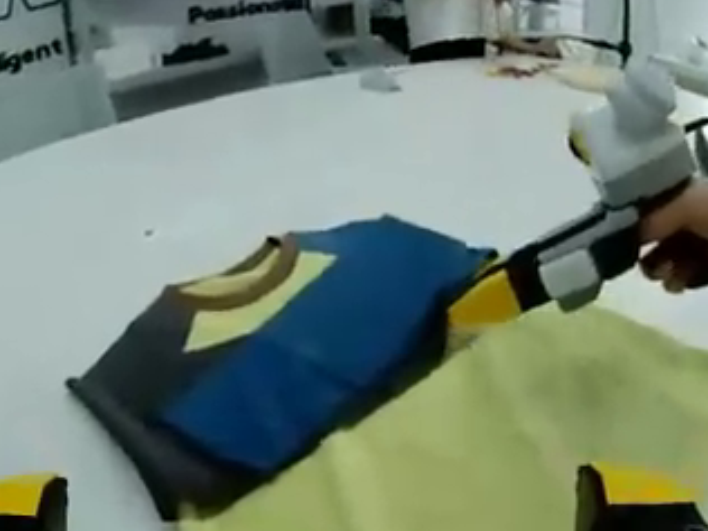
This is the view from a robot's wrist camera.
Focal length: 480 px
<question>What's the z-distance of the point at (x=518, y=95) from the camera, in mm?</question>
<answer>about 1077 millimeters</answer>
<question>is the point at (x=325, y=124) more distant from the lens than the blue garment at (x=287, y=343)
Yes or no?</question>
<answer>yes</answer>
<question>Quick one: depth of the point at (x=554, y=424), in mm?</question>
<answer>about 280 millimeters</answer>
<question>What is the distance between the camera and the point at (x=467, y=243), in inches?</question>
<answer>about 18.7 inches</answer>
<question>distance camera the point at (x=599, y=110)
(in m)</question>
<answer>about 0.241 meters</answer>
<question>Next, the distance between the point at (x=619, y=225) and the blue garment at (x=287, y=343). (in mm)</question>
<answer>about 239 millimeters</answer>
